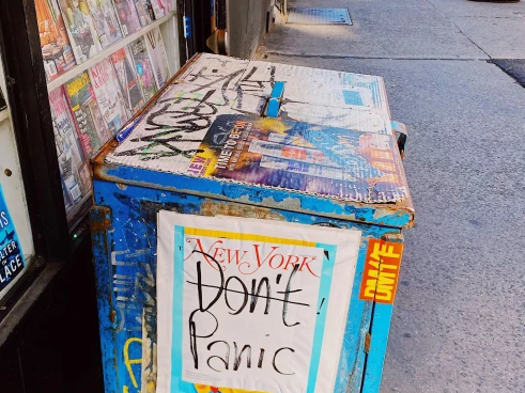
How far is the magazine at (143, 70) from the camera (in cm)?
305.3
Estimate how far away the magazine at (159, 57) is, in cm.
328.5
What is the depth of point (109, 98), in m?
2.617
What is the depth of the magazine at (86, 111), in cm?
239.3
